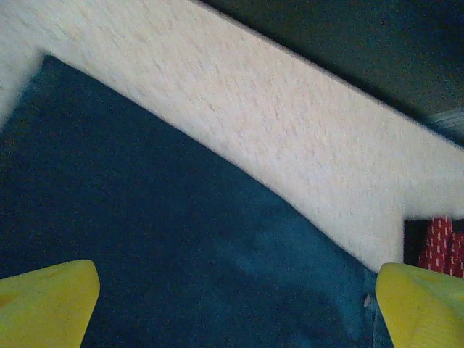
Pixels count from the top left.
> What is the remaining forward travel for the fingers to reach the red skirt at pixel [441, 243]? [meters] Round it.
0.25 meters.
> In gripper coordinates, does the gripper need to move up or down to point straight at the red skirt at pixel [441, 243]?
Down.
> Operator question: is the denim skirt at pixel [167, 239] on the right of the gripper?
No.
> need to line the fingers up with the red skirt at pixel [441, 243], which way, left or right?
Right.
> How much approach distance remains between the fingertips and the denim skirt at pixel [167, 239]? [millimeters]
123 millimeters.
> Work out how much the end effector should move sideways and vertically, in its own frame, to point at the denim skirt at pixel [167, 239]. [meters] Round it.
Left: 0.06 meters / down: 0.09 meters.
